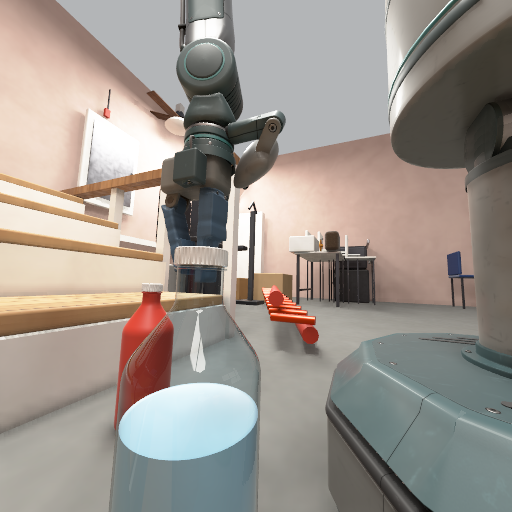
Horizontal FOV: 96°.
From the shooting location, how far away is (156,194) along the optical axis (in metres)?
3.719

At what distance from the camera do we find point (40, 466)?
1.160 feet

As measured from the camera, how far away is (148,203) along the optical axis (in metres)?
3.571

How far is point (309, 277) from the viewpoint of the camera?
15.710 ft

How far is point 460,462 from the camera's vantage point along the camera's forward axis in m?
0.154

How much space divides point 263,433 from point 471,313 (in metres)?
3.368

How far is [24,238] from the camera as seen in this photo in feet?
2.603

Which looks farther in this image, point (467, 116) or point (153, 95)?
point (153, 95)

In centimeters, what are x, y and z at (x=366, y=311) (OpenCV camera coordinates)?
(123.2, 61.9, 257.2)

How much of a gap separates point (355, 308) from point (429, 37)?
2.942m

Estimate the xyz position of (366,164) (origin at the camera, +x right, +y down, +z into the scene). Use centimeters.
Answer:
(220.4, -182.5, 460.1)

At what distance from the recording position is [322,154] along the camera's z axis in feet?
16.336

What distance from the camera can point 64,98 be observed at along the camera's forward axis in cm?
255.3

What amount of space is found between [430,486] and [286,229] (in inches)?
198.36

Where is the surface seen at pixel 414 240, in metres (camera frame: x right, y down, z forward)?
(2.840, -0.278, 4.133)

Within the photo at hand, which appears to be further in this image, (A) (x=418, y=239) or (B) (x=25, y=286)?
(A) (x=418, y=239)

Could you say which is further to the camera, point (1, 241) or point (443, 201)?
point (443, 201)

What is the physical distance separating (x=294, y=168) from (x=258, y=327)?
451.8 centimetres

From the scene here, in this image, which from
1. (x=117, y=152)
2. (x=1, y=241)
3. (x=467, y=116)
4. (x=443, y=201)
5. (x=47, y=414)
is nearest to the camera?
(x=467, y=116)

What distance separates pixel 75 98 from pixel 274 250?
12.849 feet

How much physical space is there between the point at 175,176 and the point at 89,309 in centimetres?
52.1

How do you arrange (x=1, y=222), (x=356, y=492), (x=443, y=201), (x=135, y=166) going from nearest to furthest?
(x=356, y=492)
(x=1, y=222)
(x=135, y=166)
(x=443, y=201)

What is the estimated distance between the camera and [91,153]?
2691 millimetres
